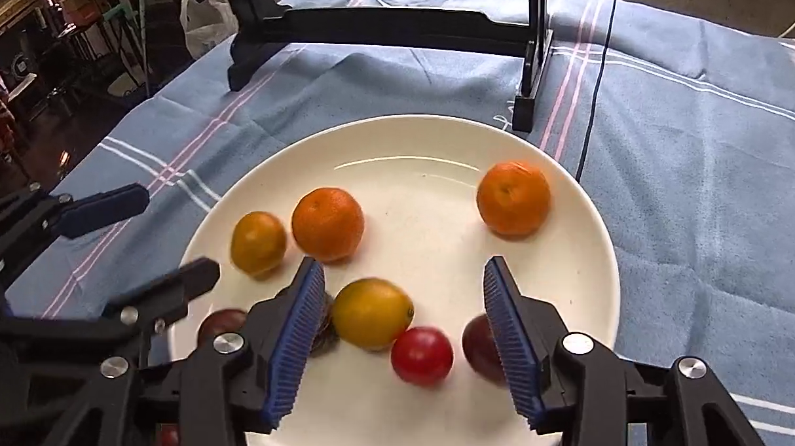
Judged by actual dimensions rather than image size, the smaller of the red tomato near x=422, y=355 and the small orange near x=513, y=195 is the red tomato.
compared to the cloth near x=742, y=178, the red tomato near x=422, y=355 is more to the left in this shot.
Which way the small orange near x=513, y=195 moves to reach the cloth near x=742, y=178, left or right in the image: right.
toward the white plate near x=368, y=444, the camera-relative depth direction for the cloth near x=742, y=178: closer
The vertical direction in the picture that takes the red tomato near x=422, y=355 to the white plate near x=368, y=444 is down.
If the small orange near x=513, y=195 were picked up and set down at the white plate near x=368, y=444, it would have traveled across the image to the left.
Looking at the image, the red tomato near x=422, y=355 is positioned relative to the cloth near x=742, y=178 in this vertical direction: down.
